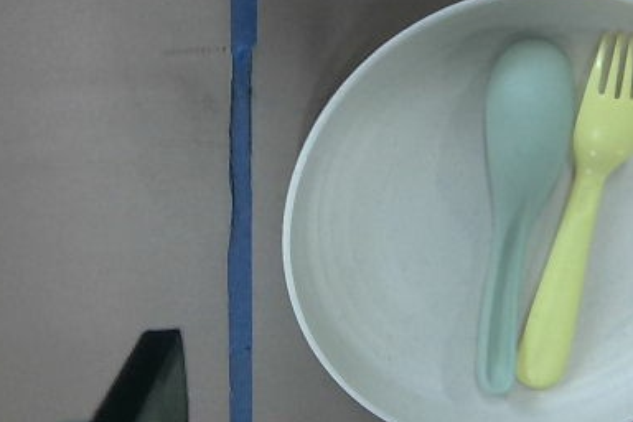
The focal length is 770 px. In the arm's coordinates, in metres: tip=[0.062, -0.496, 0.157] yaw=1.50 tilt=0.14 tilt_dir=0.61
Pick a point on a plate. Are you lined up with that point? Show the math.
Plate: at (388, 213)
Going straight down, the gripper lands at: (360, 135)
Offset right in the image ≈ 0.011 m
Offset up in the image ≈ -0.035 m
Image right, in the arm's axes = (cos(yaw), sin(yaw)) = (cos(1.50), sin(1.50)) = (0.071, 0.997)
Image up, in the arm's axes = (-sin(yaw), cos(yaw)) = (-0.997, 0.071)
Move = offset right × image right + offset up × image up = 0.011 × (0.071, 0.997) + (-0.035) × (-0.997, 0.071) = (0.036, 0.008) m
Target = tip + move = (0.062, -0.496) + (0.036, 0.008) = (0.098, -0.488) m
Length of the move = √(0.036² + 0.008²) = 0.037 m
Lined up (within 0.02 m)? 0.037 ≥ 0.02, so no
